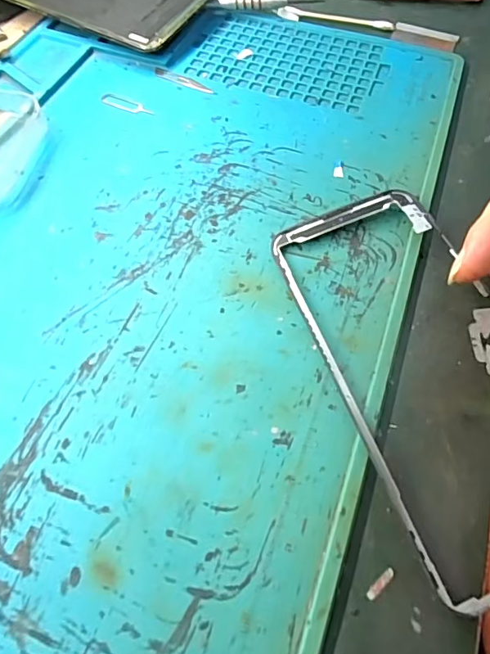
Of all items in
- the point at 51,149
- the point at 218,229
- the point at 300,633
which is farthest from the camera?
the point at 51,149

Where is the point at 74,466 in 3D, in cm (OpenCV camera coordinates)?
(-5.5, 4.3, 18.3)

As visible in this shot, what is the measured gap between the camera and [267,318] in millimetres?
199

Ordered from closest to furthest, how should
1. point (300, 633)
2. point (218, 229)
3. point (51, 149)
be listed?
point (300, 633) → point (218, 229) → point (51, 149)

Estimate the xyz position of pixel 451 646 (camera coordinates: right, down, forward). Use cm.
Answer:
(6.0, 8.7, 15.6)

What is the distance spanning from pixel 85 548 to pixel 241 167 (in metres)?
0.161

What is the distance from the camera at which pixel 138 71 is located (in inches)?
10.53

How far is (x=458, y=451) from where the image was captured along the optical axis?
6.91 inches

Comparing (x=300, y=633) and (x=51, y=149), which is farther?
(x=51, y=149)

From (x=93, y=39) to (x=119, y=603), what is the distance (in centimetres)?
27.2

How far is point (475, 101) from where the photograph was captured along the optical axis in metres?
0.242

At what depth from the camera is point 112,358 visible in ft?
0.648

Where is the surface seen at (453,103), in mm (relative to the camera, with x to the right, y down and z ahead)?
(112, -120, 240)

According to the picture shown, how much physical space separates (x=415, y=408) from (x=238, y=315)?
2.93 inches

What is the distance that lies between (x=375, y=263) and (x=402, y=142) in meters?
0.075

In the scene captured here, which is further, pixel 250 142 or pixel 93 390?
pixel 250 142

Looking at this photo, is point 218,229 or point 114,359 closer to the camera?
point 114,359

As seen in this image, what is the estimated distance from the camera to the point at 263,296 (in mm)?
203

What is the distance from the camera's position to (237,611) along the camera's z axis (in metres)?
0.162

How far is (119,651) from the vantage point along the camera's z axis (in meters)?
0.161

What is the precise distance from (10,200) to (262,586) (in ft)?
0.609

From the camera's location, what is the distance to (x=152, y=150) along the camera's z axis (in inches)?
9.46

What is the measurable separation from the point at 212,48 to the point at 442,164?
0.497ft
